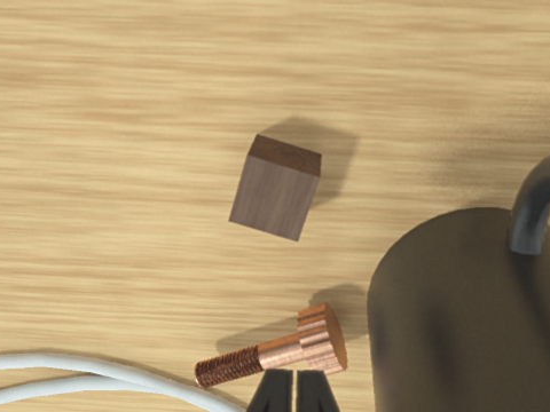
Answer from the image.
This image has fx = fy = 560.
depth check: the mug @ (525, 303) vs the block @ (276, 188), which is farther block
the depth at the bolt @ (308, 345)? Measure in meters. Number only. 0.184
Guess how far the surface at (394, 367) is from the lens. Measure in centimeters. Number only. 14.3
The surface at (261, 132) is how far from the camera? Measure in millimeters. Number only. 180
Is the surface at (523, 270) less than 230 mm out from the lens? Yes
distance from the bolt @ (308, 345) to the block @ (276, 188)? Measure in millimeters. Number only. 56
